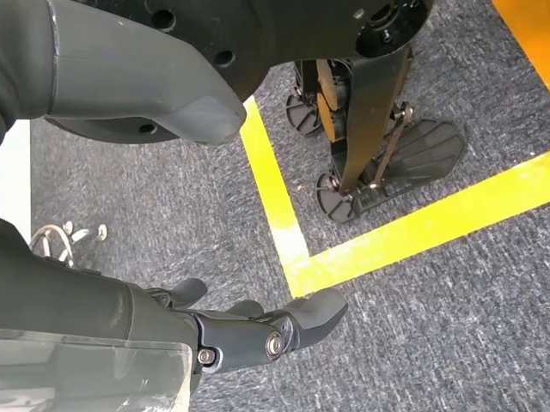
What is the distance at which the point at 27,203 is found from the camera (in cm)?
166.1

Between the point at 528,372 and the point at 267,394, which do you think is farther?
the point at 267,394

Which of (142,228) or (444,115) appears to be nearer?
(444,115)

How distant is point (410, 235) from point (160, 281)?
717 millimetres

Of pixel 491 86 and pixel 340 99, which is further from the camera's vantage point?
pixel 491 86

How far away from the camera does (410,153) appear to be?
691 millimetres

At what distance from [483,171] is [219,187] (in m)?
0.599

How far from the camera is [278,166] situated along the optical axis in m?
0.878

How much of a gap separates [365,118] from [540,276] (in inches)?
14.87

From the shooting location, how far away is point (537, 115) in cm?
60.3

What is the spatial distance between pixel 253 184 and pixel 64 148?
1.164 meters

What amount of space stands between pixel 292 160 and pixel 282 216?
0.133m

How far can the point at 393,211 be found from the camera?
70.5cm

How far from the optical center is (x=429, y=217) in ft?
2.187

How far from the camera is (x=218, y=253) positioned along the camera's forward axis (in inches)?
37.19

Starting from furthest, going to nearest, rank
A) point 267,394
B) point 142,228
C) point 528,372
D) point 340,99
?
point 142,228 > point 267,394 > point 528,372 > point 340,99

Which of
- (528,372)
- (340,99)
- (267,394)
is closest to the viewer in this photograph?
(340,99)

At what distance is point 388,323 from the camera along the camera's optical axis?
26.73 inches

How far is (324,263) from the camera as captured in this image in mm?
771

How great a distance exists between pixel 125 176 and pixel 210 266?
1.785 ft

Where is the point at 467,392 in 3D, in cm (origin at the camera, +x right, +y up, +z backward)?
(29.8, -29.0, -59.1)

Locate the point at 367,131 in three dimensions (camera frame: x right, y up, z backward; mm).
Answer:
(110, 89, -455)

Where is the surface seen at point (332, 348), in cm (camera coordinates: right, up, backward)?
(11.1, -28.1, -73.2)
